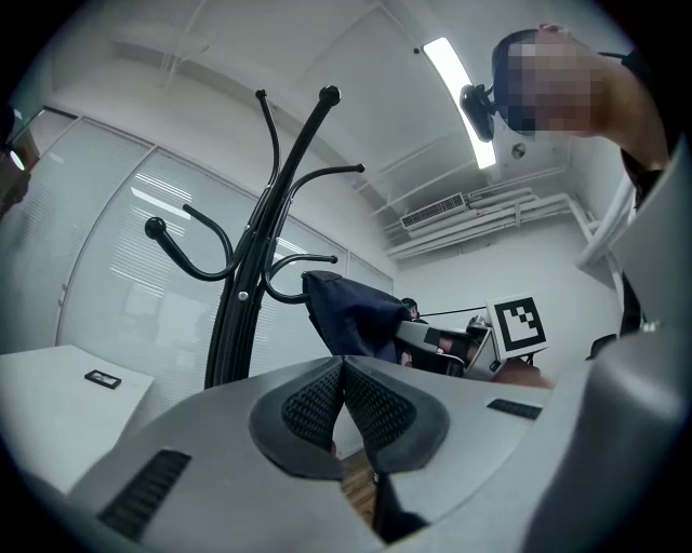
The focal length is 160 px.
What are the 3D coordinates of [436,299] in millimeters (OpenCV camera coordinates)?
(1262, 310, 2074)

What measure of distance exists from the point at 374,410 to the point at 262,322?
47.79 inches

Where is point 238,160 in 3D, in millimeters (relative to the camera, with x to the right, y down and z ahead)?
(-940, -1038, 1109)

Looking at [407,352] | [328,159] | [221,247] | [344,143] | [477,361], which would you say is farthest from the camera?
[328,159]

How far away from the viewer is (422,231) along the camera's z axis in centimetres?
205.3

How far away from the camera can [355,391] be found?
3.48 inches

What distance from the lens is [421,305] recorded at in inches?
86.36

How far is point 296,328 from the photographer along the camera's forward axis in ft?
4.163

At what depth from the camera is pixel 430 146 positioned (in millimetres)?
1455

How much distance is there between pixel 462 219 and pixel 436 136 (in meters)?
1.047

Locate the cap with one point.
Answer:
[349,317]

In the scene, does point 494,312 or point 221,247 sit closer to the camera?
point 494,312

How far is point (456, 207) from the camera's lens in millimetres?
1621

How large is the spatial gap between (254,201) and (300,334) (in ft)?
3.849

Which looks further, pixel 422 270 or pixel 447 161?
pixel 422 270

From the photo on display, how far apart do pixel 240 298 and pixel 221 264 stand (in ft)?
3.528

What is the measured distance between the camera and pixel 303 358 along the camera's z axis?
49.00 inches

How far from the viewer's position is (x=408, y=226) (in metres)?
2.076
